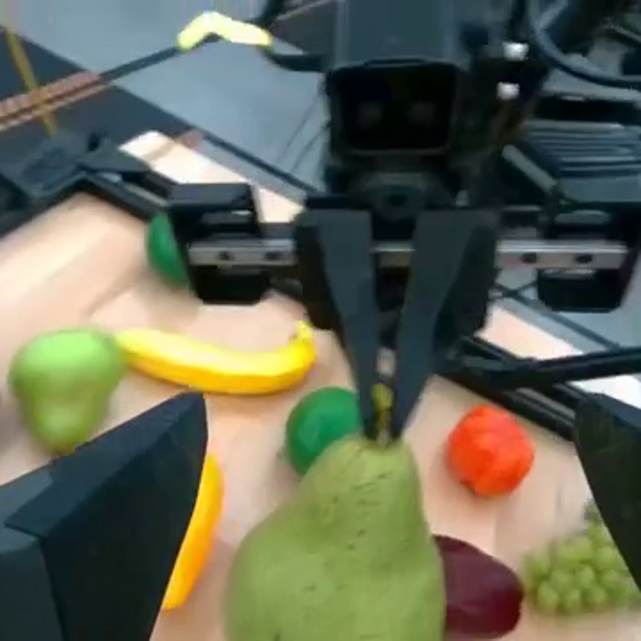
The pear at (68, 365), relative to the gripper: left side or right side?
left
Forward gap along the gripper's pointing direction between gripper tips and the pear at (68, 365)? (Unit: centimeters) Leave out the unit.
27.3
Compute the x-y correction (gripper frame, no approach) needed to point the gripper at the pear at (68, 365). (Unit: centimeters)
left by 19.9; down by 10.9
